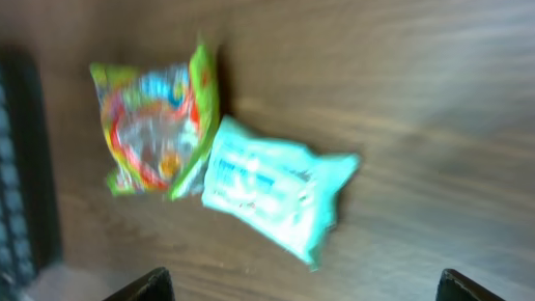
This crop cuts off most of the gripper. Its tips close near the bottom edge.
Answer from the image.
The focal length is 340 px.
Along the tool axis, the teal packet at (275, 184) sits beyond the tool tip by 145 mm.
With respect to the fingers, the teal packet at (275, 184) is located on the left.
